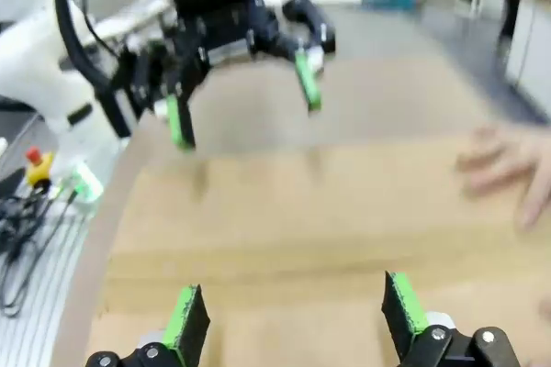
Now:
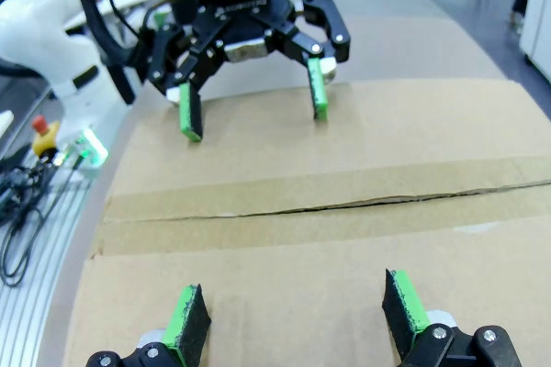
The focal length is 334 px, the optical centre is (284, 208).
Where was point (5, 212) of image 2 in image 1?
[1, 242]
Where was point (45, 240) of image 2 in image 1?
[42, 271]
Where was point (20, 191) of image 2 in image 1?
[15, 221]
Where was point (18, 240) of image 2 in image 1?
[15, 271]
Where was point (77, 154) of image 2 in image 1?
[71, 189]
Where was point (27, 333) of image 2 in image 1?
[25, 363]
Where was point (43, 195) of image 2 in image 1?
[38, 227]
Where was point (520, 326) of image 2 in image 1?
out of view
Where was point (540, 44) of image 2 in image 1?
[526, 72]
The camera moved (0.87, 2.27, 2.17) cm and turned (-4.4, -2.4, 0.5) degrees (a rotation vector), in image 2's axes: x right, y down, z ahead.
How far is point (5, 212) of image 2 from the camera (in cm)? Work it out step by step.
Match in image 1: (1, 242)
Lens distortion: too large to triangulate
Depth by eye ≈ 46.0 cm
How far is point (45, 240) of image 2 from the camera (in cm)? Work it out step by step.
Match in image 1: (42, 271)
Lens distortion: too large to triangulate
Depth by eye ≈ 44.1 cm
